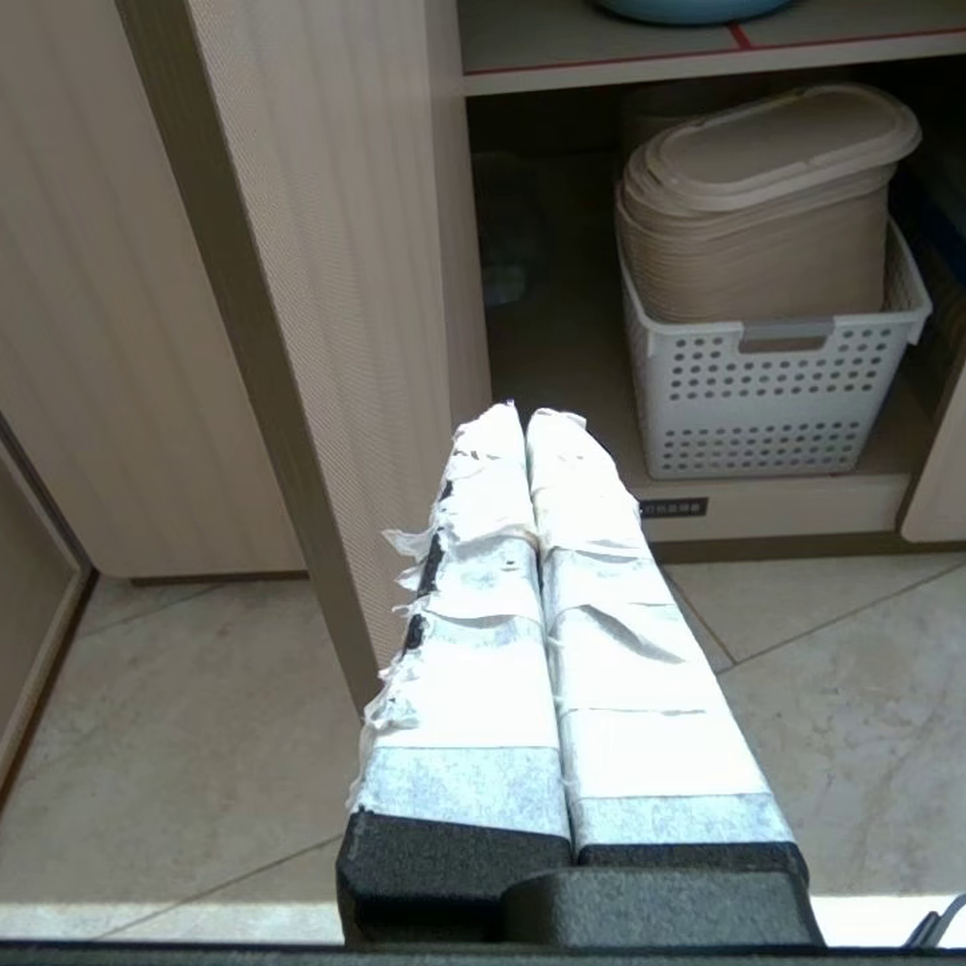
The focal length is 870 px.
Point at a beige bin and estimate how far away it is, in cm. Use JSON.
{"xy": [750, 196], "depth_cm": 69.6}
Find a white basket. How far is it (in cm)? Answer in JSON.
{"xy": [756, 391], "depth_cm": 81.5}
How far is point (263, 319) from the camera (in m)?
0.22
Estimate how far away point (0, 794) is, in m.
0.81
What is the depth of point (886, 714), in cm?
78.8
